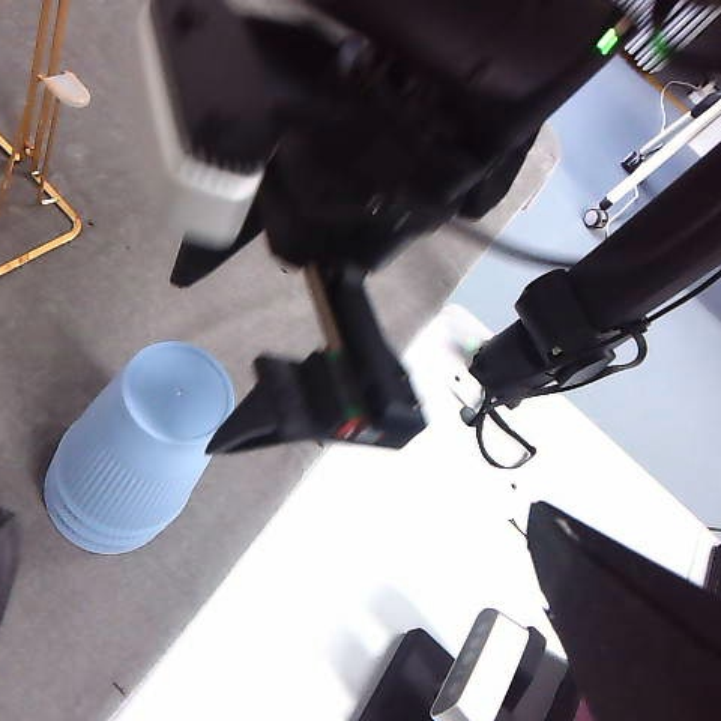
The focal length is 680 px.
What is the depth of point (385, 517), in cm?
52.4
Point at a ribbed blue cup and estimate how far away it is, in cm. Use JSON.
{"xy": [125, 469], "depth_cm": 34.8}
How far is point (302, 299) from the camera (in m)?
0.59
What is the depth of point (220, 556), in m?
0.46
